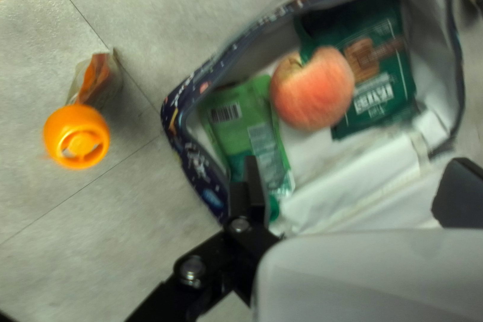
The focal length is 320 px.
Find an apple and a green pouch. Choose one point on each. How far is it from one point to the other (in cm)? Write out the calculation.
Apple: pixel (313, 86), depth ≈ 26.3 cm
Green pouch: pixel (357, 27), depth ≈ 29.3 cm
Offset across the image ≈ 7.9 cm
Depth offset = 29.3 - 26.3 = 3.0 cm
Total distance = √(offset across the image² + depth offset²) = √(7.9² + 3.0²) = 8.5 cm
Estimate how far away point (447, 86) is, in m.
0.299
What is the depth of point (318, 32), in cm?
30.1
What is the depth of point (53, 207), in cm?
34.9
